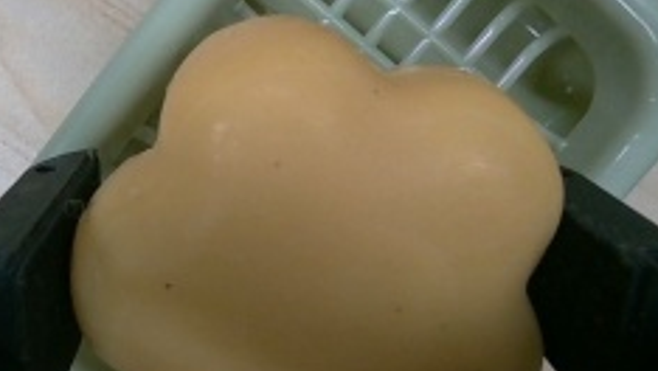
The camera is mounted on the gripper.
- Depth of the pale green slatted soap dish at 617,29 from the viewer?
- Roughly 4.5 inches.
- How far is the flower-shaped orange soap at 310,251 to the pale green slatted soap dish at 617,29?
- Roughly 3.1 inches.
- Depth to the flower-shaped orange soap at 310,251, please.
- Roughly 2.6 inches.
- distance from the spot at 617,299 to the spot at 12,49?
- Roughly 4.6 inches.
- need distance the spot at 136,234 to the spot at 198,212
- Roughly 0.3 inches.
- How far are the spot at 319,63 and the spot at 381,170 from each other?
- Roughly 0.5 inches.
